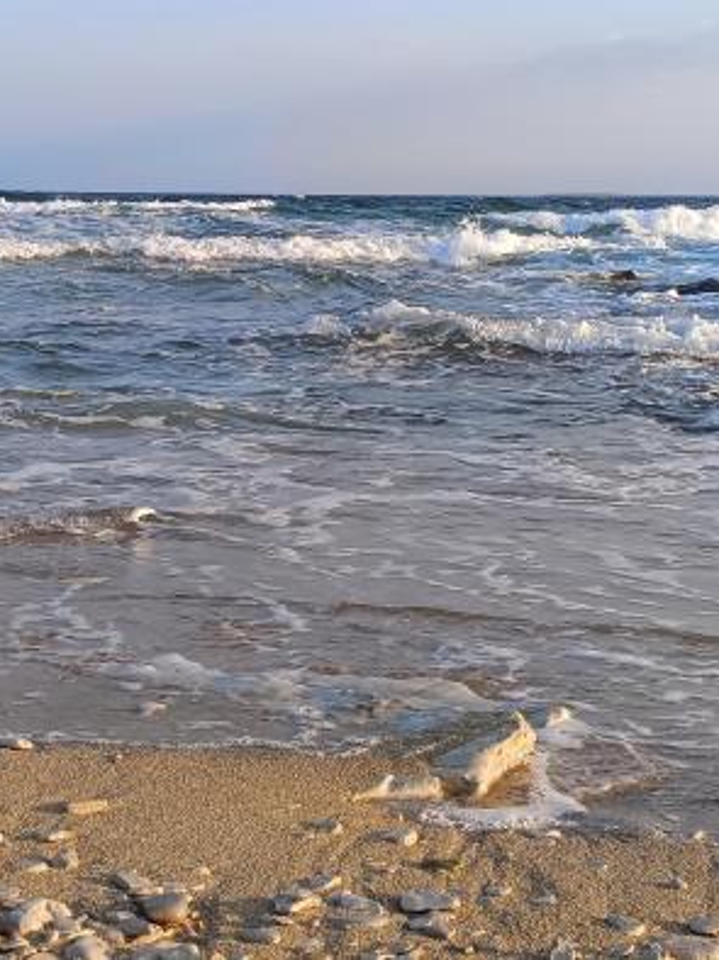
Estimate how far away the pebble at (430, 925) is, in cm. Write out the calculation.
Endpoints: (406, 920), (455, 931)
Physical span ≈ 9.9 cm
Span in the image = √((455 − 406)² + (931 − 920)²) = 50 px
Focal length ≈ 1370 px
Depth = focal length × physical span / span in the image = 1370 × 9.9 / 50 = 271.3 cm
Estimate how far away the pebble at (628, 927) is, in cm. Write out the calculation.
Endpoints: (604, 921), (647, 931)
Physical span ≈ 9.0 cm
Span in the image = √((647 − 604)² + (931 − 921)²) = 44 px
Depth = focal length × physical span / span in the image = 1370 × 9.0 / 44 = 280.2 cm
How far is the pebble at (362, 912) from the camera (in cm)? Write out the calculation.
Endpoints: (327, 911), (390, 916)
Physical span ≈ 12.9 cm
Span in the image = √((390 − 327)² + (916 − 911)²) = 63 px
Depth = focal length × physical span / span in the image = 1370 × 12.9 / 63 = 280.5 cm
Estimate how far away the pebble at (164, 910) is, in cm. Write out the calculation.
Endpoints: (137, 907), (191, 907)
Physical span ≈ 10.8 cm
Span in the image = 191 − 137 = 54 px
Depth = focal length × physical span / span in the image = 1370 × 10.8 / 54 = 274.0 cm
